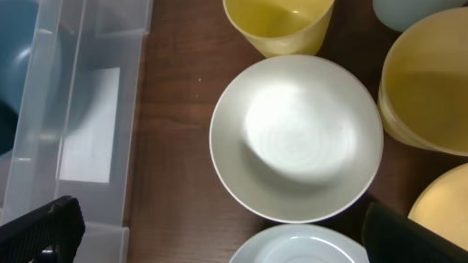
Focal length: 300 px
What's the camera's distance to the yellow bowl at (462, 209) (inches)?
Approximately 7.9 in.
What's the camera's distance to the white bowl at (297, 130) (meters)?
Depth: 0.248 m.
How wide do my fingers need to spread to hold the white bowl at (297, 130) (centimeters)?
Just about 11.8 cm.
